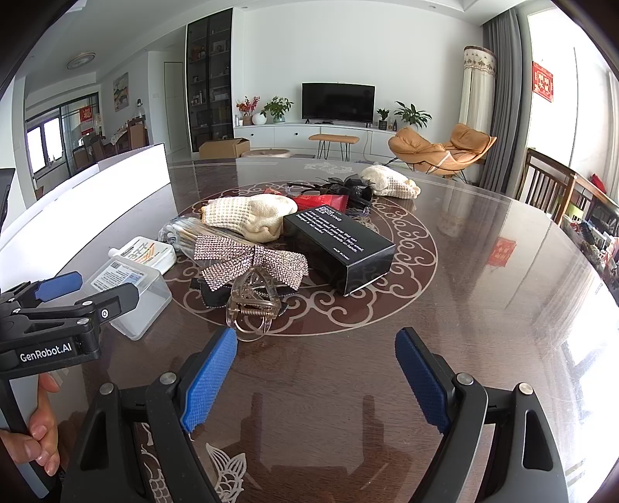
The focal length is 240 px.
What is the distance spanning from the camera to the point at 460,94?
188.5 centimetres

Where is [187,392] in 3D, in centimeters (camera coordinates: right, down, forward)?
(-4.1, 4.1, 6.2)

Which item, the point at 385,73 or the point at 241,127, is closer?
the point at 385,73

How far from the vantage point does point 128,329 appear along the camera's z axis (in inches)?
5.64

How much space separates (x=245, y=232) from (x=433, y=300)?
0.688ft

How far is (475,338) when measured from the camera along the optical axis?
0.164m

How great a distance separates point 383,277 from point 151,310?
21.7cm

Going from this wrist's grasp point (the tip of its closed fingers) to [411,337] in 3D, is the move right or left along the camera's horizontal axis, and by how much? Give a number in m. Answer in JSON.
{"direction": "right", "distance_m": 0.041}

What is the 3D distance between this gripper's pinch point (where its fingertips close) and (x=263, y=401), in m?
0.059

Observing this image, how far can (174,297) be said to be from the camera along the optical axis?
7.75 inches

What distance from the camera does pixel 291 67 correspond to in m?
2.224

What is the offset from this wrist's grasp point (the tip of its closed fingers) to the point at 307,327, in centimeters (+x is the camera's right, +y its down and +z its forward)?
(-0.6, 1.0, 5.0)

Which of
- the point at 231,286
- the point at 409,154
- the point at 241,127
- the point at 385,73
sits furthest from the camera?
the point at 241,127

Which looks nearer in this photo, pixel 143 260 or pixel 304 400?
pixel 304 400

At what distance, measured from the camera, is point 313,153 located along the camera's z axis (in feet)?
8.801

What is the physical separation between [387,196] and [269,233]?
0.242 metres

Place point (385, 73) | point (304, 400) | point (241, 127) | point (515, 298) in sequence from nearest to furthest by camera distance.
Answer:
point (304, 400)
point (515, 298)
point (385, 73)
point (241, 127)

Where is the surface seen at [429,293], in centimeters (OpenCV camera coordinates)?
(11.0, 2.6, 20.8)

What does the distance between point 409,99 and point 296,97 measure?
138.8cm

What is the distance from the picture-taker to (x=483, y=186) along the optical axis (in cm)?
205.3

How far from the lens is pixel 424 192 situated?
431 millimetres

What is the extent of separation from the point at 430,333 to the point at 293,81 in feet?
10.616

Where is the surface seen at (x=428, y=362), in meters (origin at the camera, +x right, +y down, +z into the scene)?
(0.043, 0.036, 0.078)

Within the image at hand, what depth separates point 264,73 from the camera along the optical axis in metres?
2.322

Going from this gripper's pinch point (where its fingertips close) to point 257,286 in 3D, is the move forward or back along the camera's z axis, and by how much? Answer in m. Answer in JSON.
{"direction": "forward", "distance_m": 0.034}

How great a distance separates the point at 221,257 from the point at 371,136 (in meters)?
2.798
